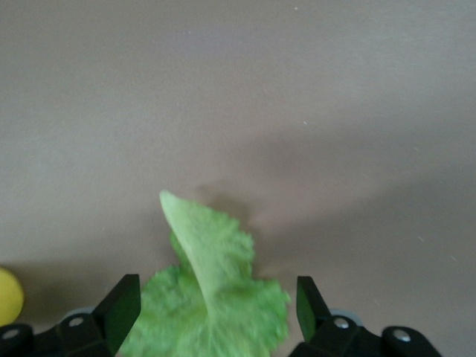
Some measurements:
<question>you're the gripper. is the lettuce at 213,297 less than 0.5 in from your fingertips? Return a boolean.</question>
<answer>False</answer>
